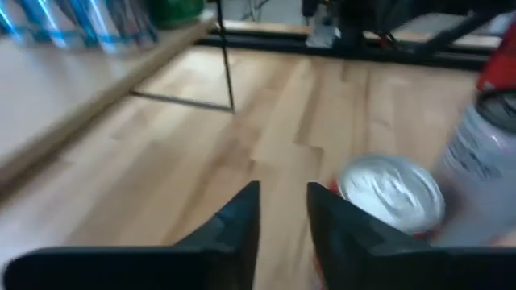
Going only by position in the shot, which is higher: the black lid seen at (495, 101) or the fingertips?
In the shot, the black lid seen at (495, 101) appears higher than the fingertips.
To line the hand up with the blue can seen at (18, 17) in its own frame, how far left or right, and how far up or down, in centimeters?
Aligning the claw with the blue can seen at (18, 17) in the tool frame takes 24.1 centimeters left and 8.8 centimeters up.
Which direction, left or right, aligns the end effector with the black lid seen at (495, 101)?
right
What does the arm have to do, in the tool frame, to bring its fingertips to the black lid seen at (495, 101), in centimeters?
In the end effector's own frame, reaching the black lid seen at (495, 101) takes a move of 12.0 centimeters right, 3.1 centimeters up and 4.7 centimeters forward.
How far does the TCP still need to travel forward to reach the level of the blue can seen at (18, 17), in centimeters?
About 17.8 centimeters.
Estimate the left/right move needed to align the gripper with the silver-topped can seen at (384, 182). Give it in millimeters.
Probably 59 millimeters right.
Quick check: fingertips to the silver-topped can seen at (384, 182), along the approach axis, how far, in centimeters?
3.3 centimeters in the pointing direction.
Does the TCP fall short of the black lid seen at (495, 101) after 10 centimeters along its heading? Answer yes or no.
No.
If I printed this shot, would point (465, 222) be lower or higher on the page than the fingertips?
In the shot, point (465, 222) appears lower than the fingertips.
